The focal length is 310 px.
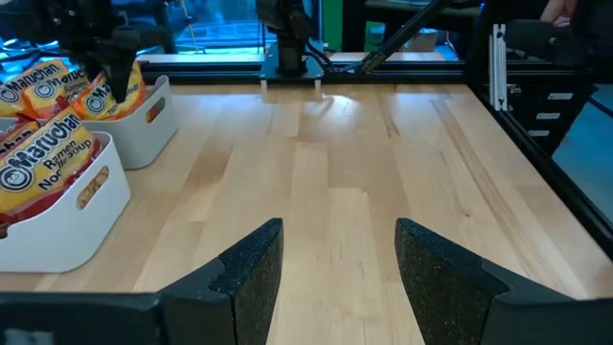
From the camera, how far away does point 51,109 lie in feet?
1.088

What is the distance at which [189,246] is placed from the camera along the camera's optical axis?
33.2 centimetres

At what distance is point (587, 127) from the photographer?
6.624ft

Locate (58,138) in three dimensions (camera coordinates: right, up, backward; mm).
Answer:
(-236, 35, -289)

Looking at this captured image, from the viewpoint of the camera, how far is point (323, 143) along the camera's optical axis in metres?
0.475

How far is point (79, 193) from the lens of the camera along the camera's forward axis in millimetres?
295

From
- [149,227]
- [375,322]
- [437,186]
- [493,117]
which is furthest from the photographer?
[493,117]

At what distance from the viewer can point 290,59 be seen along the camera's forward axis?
1.974ft

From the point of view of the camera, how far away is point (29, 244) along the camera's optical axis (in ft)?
0.903

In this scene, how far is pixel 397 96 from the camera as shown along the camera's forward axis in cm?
59.4

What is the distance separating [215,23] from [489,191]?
2954 mm

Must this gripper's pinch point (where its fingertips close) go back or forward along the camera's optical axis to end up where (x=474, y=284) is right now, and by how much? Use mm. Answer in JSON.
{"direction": "back", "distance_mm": 47}

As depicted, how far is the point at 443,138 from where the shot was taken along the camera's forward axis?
482 mm

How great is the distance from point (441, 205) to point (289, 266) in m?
0.196

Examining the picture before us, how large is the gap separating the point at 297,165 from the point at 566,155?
2.029m

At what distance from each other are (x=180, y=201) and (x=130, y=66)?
7.49 inches

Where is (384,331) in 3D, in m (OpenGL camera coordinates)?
(0.064, -0.133, -0.263)

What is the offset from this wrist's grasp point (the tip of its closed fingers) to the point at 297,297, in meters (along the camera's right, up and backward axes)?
(-0.021, -0.094, -0.178)

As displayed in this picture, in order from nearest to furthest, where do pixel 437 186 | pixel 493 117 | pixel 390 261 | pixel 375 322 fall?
pixel 375 322
pixel 390 261
pixel 437 186
pixel 493 117

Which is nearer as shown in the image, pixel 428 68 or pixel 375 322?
pixel 375 322

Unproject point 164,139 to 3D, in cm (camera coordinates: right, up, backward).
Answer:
(-22.1, 5.5, -47.1)

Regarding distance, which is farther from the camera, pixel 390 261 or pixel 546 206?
pixel 546 206

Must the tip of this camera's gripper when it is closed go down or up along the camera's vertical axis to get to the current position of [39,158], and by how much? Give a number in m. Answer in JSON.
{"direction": "up", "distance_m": 0.034}

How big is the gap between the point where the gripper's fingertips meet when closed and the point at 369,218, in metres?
0.259

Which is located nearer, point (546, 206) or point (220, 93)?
point (546, 206)

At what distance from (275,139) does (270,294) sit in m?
0.412

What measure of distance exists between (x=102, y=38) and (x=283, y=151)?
0.262 metres
